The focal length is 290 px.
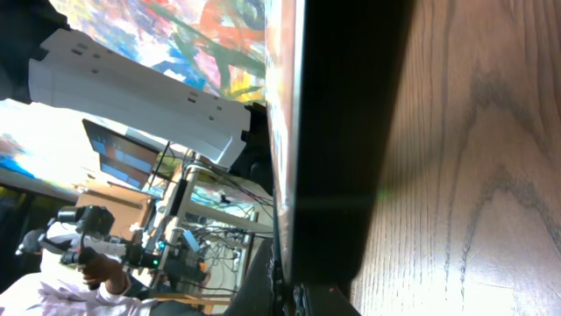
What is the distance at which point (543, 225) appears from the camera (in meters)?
0.20

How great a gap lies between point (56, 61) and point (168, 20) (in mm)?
857

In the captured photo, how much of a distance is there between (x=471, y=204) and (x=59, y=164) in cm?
360.6

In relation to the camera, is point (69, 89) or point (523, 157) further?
point (69, 89)

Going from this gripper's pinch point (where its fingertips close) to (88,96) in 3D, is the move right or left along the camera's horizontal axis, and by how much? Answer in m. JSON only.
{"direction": "left", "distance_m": 0.169}

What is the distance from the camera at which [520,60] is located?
0.25 metres

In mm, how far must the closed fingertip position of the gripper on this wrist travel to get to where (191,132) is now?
216

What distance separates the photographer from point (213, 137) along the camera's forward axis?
290mm

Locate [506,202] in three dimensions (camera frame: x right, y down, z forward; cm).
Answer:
(18.1, 3.6, 22.3)

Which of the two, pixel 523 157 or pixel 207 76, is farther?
pixel 207 76

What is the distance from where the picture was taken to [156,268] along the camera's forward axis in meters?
1.28

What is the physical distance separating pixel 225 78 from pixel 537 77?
41.76 inches

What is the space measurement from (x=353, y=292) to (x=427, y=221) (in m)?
0.12

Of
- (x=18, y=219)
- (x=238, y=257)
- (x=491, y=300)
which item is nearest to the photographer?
(x=491, y=300)

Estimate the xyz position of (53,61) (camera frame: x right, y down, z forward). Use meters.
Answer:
(-0.185, -0.078, 0.233)

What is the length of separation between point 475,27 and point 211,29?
2.748 ft

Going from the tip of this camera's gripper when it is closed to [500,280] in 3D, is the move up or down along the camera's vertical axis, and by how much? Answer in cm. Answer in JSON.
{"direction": "down", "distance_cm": 5.7}

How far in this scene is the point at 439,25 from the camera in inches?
13.96

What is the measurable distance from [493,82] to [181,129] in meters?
0.30

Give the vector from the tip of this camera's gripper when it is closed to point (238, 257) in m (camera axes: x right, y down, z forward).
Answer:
(-0.359, 0.895, 2.526)

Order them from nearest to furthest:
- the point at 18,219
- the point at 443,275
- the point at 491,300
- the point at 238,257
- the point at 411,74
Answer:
the point at 491,300 < the point at 443,275 < the point at 411,74 < the point at 238,257 < the point at 18,219

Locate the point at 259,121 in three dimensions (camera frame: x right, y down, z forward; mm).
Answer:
(-20, -40, 322)

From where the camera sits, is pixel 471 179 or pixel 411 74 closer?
pixel 471 179

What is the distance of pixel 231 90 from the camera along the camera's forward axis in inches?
48.55

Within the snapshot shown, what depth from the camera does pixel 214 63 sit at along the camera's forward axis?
3.629 feet

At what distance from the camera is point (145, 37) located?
1.07m

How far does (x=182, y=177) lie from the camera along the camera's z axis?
1.53 metres
